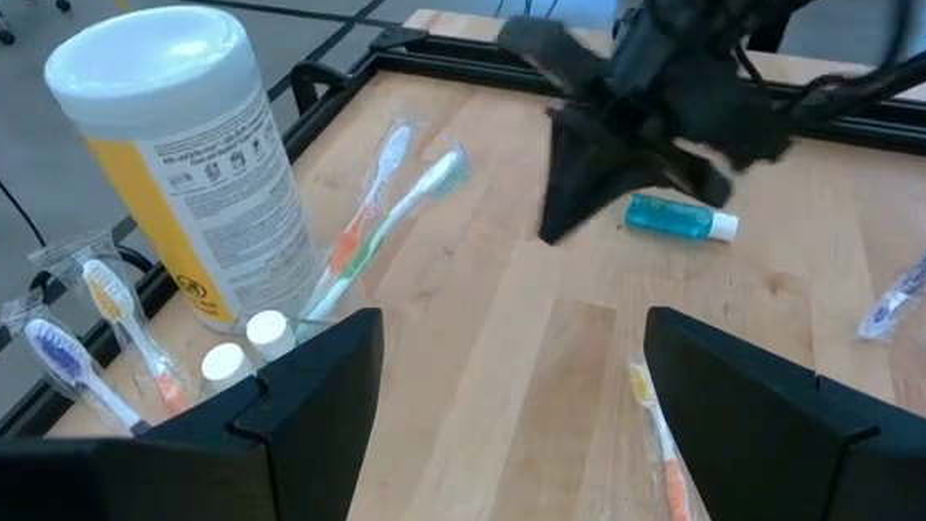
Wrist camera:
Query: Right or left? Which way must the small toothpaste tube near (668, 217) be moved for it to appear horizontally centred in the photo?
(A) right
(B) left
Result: B
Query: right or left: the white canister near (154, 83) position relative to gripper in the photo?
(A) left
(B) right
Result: A
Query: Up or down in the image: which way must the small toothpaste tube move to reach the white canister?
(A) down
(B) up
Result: B
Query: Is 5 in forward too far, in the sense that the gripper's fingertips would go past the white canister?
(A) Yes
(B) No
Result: B
